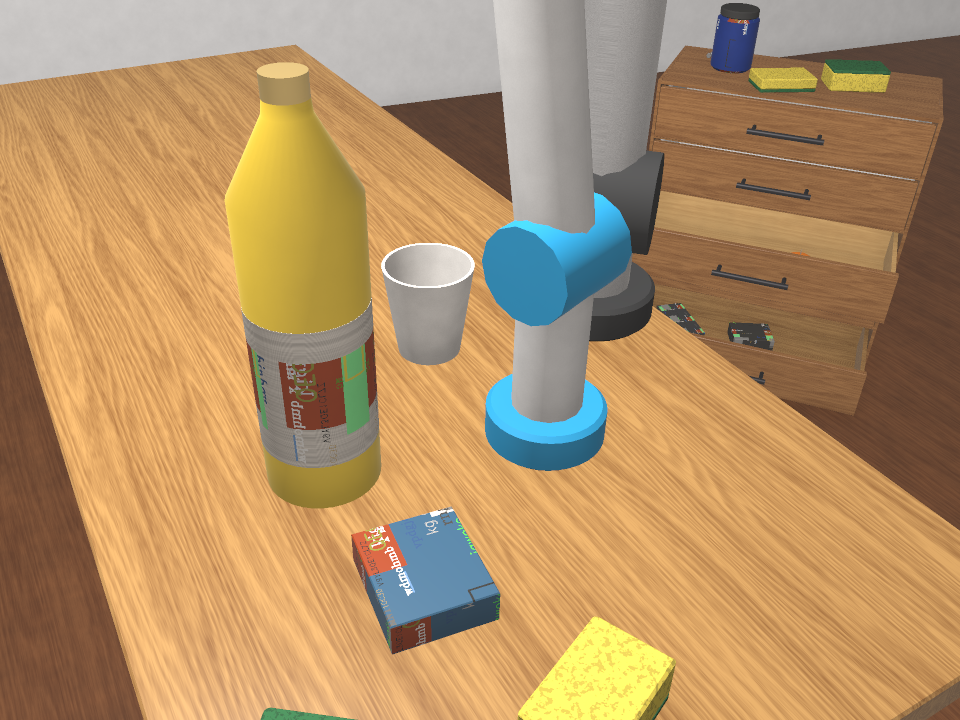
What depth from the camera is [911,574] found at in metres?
0.636

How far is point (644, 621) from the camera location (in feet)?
1.963

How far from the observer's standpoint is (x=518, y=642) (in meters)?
0.583

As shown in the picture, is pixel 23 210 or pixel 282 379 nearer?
pixel 282 379

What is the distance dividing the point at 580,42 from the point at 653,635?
1.246 feet

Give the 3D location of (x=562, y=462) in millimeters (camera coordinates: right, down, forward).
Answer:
(64, 79, 708)

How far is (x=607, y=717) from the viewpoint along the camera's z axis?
499 mm

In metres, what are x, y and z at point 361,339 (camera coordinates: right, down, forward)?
(-0.080, -0.014, 0.619)

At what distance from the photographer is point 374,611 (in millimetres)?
600

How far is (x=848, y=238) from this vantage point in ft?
6.240

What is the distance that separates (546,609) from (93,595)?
1.071 m

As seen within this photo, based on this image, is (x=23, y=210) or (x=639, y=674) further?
(x=23, y=210)

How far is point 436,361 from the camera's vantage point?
82.9 cm

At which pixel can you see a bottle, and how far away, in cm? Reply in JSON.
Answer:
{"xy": [305, 298], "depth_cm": 57.5}

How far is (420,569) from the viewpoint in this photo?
1.957 feet

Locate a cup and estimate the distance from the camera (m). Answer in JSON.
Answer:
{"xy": [428, 308], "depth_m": 0.786}

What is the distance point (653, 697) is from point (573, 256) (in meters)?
0.280

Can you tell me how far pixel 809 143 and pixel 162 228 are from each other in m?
1.208

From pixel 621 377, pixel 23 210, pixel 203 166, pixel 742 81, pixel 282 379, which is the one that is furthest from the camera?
pixel 742 81
